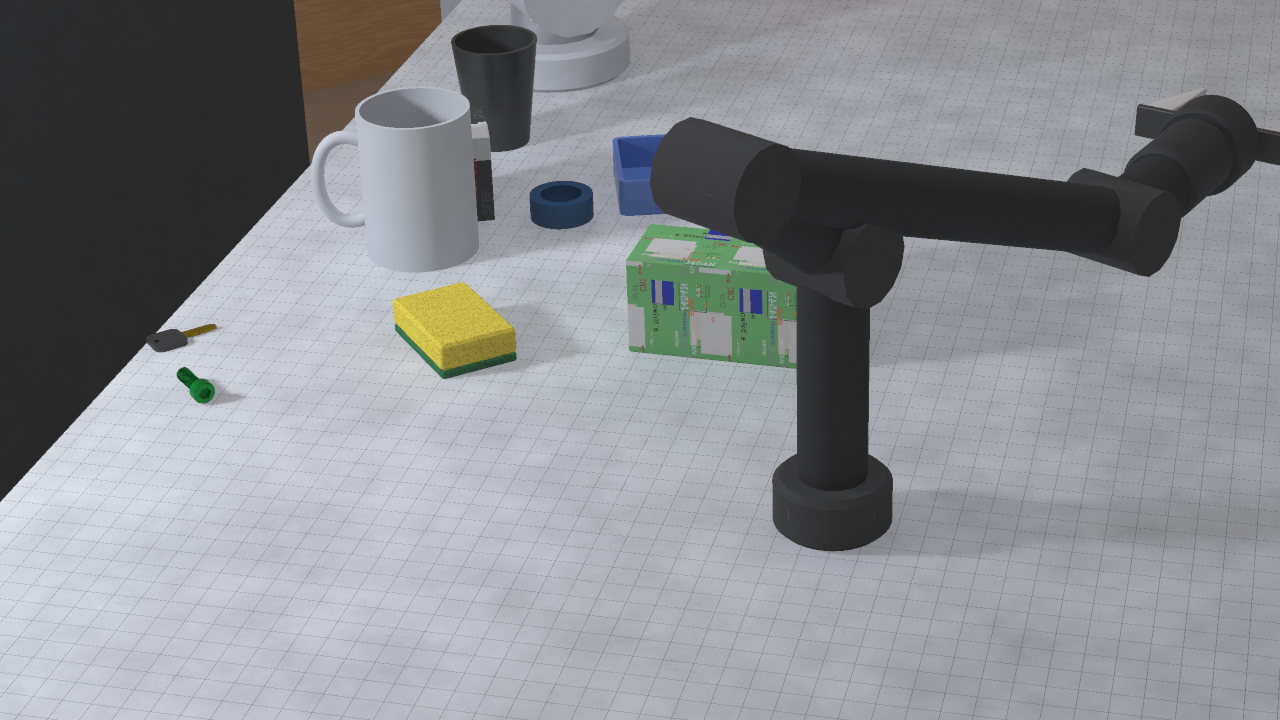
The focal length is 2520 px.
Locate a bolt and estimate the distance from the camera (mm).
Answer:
[196, 386], 1686 mm

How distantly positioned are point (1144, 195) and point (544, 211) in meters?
0.531

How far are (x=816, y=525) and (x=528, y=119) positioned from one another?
0.673 meters

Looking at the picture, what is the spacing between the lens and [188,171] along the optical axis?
8.294 feet

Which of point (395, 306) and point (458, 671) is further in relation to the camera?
point (395, 306)

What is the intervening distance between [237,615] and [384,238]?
1.529 ft

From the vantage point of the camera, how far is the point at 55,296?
2271 mm

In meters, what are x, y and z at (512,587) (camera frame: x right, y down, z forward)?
(-0.075, 0.134, 1.479)

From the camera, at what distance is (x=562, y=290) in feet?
6.004

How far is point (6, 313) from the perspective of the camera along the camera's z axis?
7.165 ft

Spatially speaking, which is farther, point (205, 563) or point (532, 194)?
point (532, 194)

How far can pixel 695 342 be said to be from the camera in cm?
172.3

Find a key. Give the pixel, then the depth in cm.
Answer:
(175, 338), 177.3 cm

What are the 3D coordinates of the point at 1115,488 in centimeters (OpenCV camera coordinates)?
(29.4, 7.9, 155.8)

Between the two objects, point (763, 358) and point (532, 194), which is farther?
point (532, 194)

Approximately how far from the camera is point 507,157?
205.2cm

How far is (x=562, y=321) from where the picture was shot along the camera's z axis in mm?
1786

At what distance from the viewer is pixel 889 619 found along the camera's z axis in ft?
4.715

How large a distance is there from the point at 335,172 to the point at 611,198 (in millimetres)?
234
